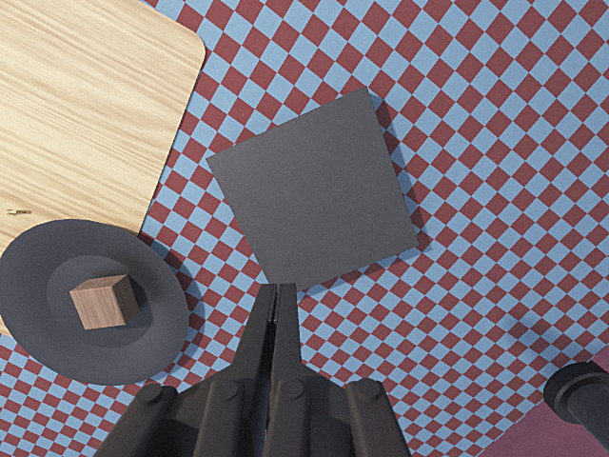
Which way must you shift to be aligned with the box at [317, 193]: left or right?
My answer: right.
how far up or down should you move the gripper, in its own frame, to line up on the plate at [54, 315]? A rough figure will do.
Should be 15 centimeters down.
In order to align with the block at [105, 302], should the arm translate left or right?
Left, judging by the image.
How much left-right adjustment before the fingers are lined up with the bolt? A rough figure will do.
32 centimeters to the left.
